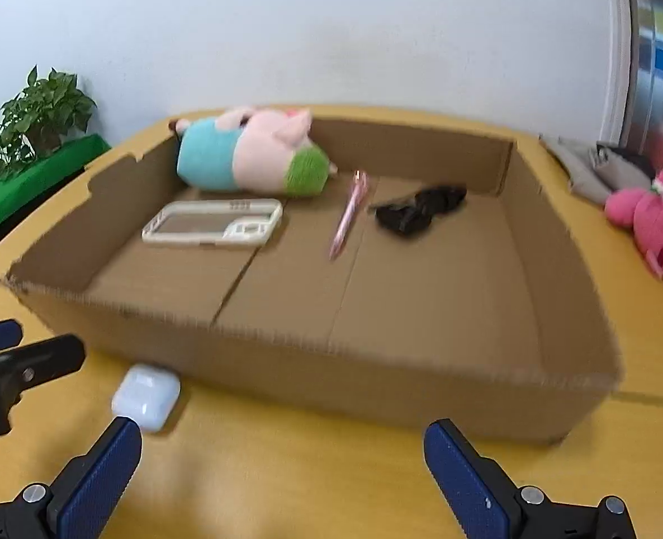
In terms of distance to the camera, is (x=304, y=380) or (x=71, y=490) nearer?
(x=71, y=490)

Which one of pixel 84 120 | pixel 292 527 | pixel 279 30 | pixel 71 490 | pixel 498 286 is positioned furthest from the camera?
pixel 84 120

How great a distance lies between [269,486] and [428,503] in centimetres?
9.5

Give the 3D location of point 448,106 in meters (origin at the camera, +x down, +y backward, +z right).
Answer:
(-0.440, -0.812, 0.321)

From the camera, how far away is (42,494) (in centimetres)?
4.5

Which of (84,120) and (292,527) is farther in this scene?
(84,120)

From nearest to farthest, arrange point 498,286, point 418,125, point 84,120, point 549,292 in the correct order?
point 549,292 → point 498,286 → point 418,125 → point 84,120

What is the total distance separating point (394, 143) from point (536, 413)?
1.197ft

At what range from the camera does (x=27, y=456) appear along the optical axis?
0.156 m

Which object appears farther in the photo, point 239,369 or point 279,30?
point 279,30

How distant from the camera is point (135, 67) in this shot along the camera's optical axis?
853mm

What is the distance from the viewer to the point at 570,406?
0.141 meters

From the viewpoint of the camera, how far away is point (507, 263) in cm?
32.1

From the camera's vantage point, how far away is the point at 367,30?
72.3 centimetres

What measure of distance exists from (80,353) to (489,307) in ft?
0.974

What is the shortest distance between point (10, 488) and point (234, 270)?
281 millimetres

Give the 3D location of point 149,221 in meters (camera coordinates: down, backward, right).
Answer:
(-0.068, -0.396, -0.229)

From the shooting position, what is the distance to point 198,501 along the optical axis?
156 millimetres

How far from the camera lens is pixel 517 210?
35.0 centimetres

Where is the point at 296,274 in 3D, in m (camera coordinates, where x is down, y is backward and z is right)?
(0.005, -0.305, -0.031)

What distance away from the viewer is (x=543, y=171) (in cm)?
55.7

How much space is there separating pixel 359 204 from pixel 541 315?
23.6 centimetres

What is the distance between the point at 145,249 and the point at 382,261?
0.254 m
